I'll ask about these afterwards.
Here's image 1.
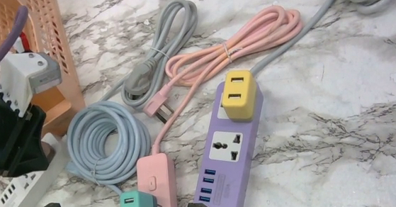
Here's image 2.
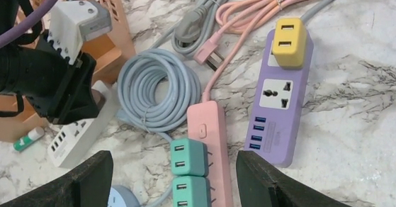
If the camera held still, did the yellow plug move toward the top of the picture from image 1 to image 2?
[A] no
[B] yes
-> B
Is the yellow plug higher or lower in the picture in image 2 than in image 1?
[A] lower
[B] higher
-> B
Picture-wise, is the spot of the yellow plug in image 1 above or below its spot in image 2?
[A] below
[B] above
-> A
